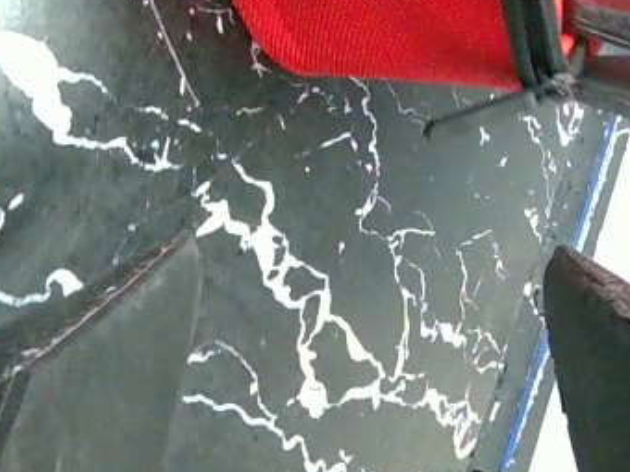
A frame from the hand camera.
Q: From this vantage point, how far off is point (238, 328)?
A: 9.3in
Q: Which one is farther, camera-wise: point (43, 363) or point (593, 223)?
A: point (593, 223)
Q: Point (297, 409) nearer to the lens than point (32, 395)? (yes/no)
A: no
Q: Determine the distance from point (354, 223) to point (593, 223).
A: 13.7in
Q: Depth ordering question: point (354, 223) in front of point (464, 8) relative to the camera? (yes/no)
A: no
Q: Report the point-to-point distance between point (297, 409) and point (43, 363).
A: 7.5in
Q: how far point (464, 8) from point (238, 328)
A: 4.9in
